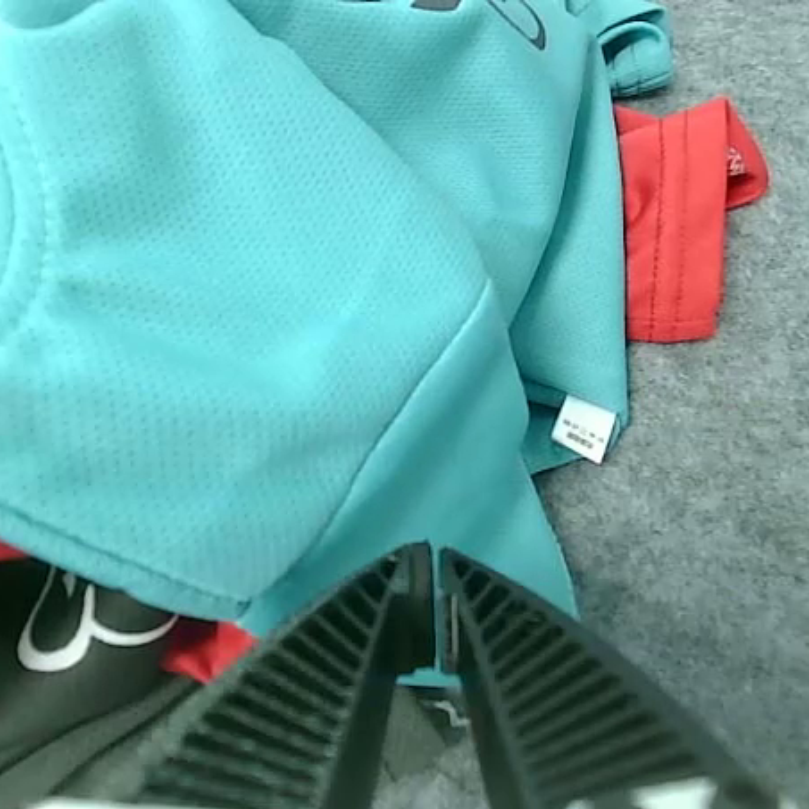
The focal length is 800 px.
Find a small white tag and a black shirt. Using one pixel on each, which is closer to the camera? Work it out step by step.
Small white tag: at (584, 429), depth ~ 19.3 cm
Black shirt: at (16, 661), depth ~ 14.0 cm
Depths: 14.0 < 19.3
Answer: black shirt
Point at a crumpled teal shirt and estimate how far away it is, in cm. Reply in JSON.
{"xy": [231, 270], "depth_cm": 12.0}
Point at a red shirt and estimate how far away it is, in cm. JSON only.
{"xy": [679, 215], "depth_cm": 21.0}
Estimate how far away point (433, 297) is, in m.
0.135
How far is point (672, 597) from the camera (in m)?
0.193
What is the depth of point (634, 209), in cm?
21.5
